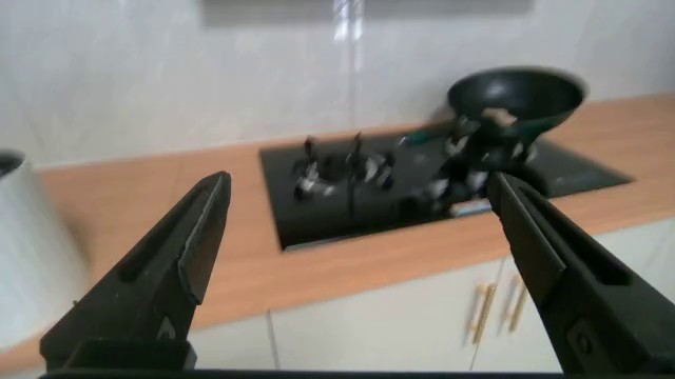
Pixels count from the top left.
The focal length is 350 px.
From this vantage point, how far off is the surface at (69, 210)? Measure in meters. A rough figure will do. Just the number.
=> 0.66
the surface at (54, 256) further than 1 m from cam
=> no
Determine whether the surface at (173, 176) or the surface at (464, 227) is closer to the camera.
=> surface at (464, 227)
